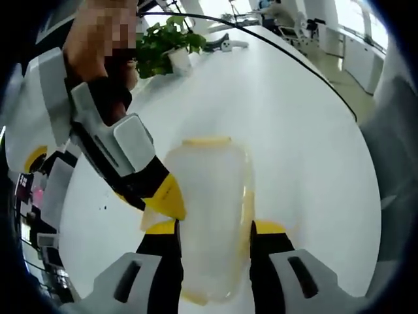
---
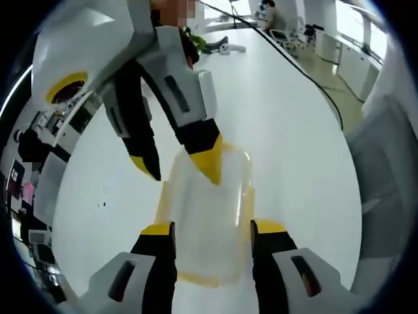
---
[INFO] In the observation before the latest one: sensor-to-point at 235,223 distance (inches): 6.8
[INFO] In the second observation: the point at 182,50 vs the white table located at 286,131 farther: white table located at 286,131
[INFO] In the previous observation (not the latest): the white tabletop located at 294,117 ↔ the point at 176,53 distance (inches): 18.3
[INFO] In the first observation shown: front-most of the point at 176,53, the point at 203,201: point at 203,201
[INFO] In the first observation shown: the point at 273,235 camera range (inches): 2.8
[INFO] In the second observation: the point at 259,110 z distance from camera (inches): 12.0
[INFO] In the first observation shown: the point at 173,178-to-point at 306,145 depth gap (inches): 3.6
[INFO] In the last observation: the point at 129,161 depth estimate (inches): 12.6
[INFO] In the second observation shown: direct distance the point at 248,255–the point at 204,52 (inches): 33.4
